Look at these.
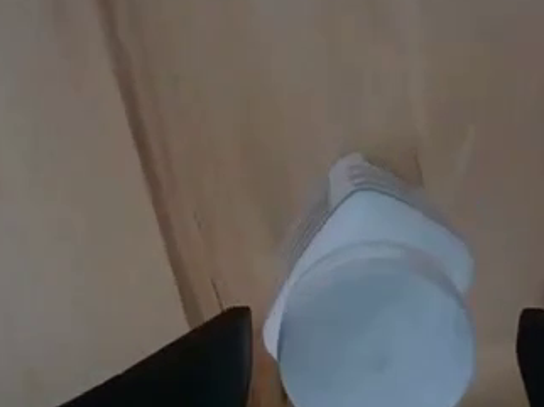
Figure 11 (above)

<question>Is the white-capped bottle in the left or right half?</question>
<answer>right</answer>
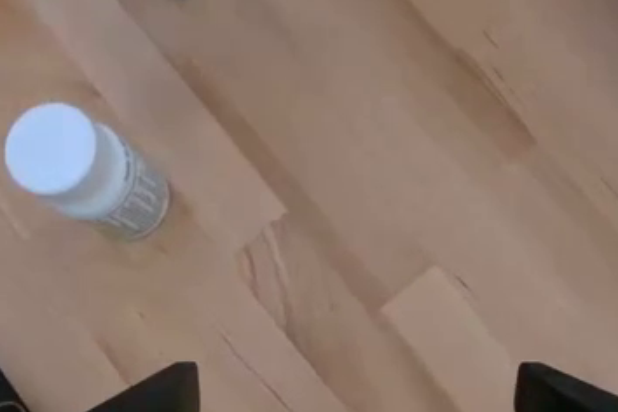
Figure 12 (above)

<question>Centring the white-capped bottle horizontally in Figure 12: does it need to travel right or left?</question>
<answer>right</answer>
